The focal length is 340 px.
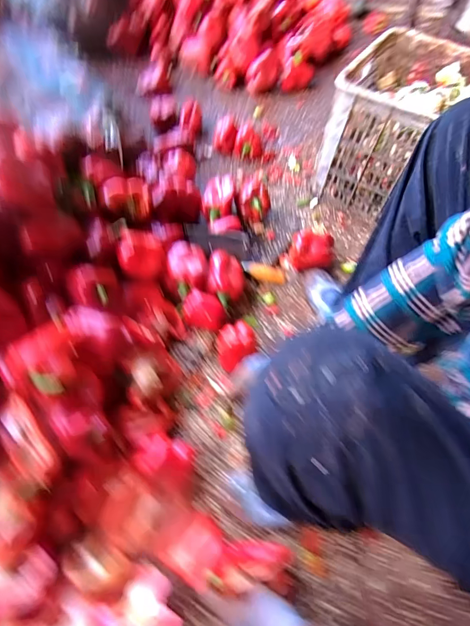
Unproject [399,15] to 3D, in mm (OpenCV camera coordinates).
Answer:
(753, -1373, 1695)

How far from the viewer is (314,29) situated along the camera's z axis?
1.378m

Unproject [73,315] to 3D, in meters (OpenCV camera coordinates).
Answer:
(-0.276, 0.005, 0.561)

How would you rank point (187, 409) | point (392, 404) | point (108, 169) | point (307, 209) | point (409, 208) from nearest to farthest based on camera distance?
point (392, 404), point (409, 208), point (187, 409), point (108, 169), point (307, 209)

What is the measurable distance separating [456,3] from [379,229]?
1.287 metres

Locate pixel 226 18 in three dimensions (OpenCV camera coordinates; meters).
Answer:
(-0.040, -1.161, 1.397)

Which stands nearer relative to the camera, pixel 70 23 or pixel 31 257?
pixel 31 257

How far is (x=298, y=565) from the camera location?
0.541m

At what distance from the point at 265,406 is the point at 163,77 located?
149.3cm

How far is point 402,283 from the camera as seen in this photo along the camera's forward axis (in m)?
0.397

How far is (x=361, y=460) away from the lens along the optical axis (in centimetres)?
19.9

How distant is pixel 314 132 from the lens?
3.923 feet

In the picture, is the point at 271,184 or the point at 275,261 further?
the point at 271,184

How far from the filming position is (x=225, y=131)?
3.543 ft

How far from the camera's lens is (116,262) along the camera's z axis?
26.65 inches

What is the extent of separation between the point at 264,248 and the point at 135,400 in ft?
1.637

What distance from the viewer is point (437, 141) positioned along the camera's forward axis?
52.8 centimetres

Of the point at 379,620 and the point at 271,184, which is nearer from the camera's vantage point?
the point at 379,620

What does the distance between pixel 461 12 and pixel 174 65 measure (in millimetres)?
1039

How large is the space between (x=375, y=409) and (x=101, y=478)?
491 mm

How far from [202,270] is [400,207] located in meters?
0.381

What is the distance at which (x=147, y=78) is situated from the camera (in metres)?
1.300

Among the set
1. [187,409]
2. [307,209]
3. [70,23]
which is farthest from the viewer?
[70,23]
